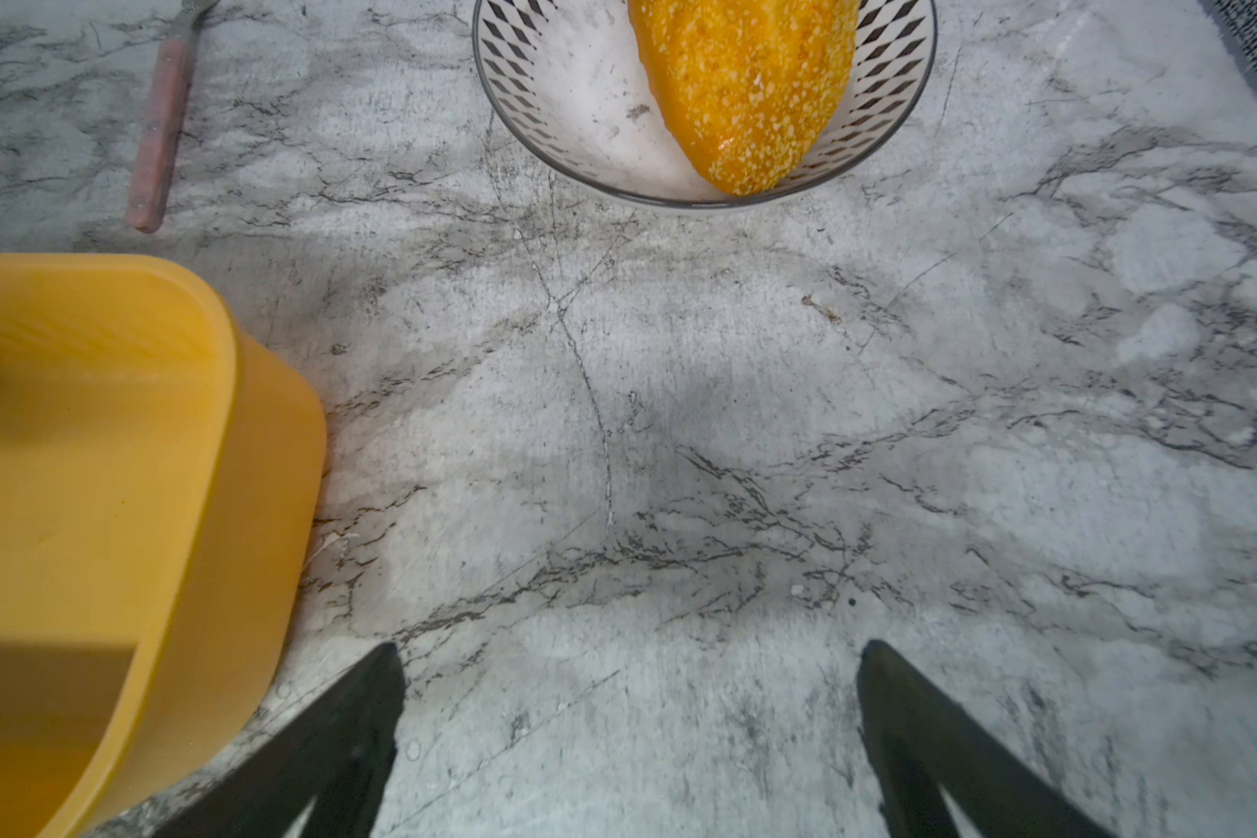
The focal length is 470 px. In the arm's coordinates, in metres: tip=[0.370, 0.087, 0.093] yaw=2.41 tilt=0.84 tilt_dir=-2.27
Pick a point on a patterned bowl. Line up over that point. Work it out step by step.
Patterned bowl: pixel (552, 107)
Where the gripper would land: (643, 644)
Offset right in the picture ≈ -0.044 m
Offset up in the picture ≈ 0.230 m
Picture right, in the arm's axes = (cos(yaw), sin(yaw)) = (cos(2.41), sin(2.41)) = (-0.744, 0.668)
Picture up, in the arm's axes = (-sin(yaw), cos(yaw)) = (-0.668, -0.744)
Move = offset right × picture right + offset up × picture up = -0.044 × (-0.744, 0.668) + 0.230 × (-0.668, -0.744) = (-0.121, -0.201) m
New position = tip + move = (0.370, 0.087) + (-0.121, -0.201) = (0.249, -0.114) m
Length of the move = √((-0.121)² + (-0.201)²) = 0.235 m
Lined up to begin with (within 0.02 m)? 0.235 ≥ 0.02, so no
